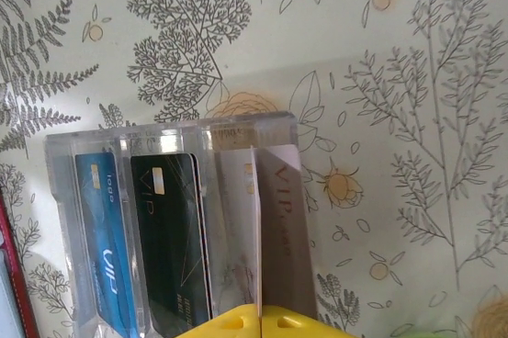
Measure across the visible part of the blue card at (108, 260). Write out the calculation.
Real size ≈ 8.4 cm
Edge pixels: (93, 153), (118, 332)
Size in pixels = √((118 − 93)² + (332 − 153)²) = 181 px
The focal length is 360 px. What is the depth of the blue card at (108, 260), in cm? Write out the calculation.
Depth = focal length × real size / size in pixels = 360 × 8.4 / 181 = 16.7 cm
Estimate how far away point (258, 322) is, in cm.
7.9
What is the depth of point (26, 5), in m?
0.180
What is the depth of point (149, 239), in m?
0.140
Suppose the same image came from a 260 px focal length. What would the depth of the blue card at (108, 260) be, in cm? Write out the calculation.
Depth = focal length × real size / size in pixels = 260 × 8.4 / 181 = 12.1 cm
